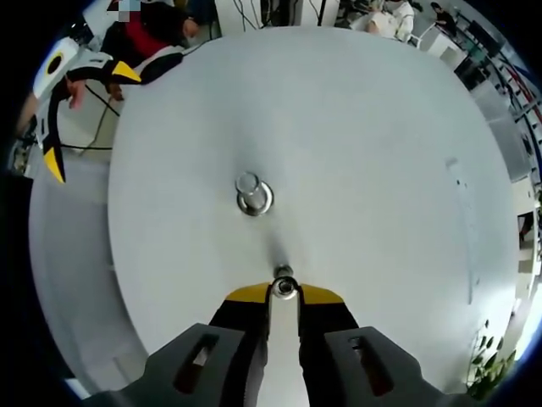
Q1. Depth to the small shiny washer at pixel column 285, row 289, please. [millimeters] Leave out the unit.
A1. 120

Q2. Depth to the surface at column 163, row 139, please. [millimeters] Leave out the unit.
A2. 207

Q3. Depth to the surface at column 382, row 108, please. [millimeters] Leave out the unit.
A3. 217

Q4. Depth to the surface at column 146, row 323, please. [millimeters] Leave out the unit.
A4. 159

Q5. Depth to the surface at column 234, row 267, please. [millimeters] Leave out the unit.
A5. 176

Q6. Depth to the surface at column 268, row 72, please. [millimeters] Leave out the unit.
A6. 229

